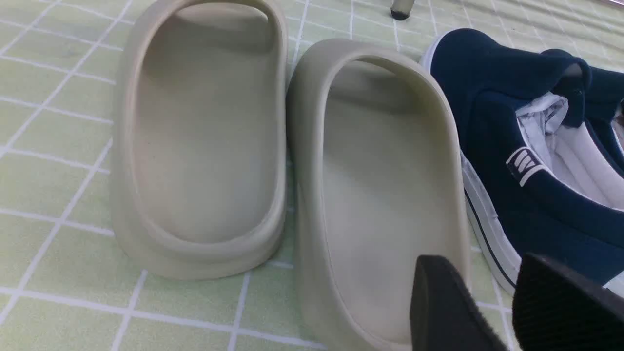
[INFO] camera depth of the spot at pixel <39, 147> (cm): 24.9
[INFO] depth to the spot at pixel <355, 15> (cm): 46.3
[INFO] the spot at pixel <521, 157> to the spot at pixel <65, 91> straight line (cm): 28.1
[INFO] which nearer the spot at pixel <223, 189> or the spot at pixel <540, 315>: spot at pixel <540, 315>
[INFO] measured depth of the spot at pixel <453, 329> (cm): 8.5
[INFO] the spot at pixel <521, 157> depth from viewpoint (cm): 24.6
[INFO] direct distance the spot at pixel <355, 15>–the spot at pixel <39, 147> (cm): 32.9
[INFO] camera depth of the spot at pixel <65, 91> (cm): 28.4
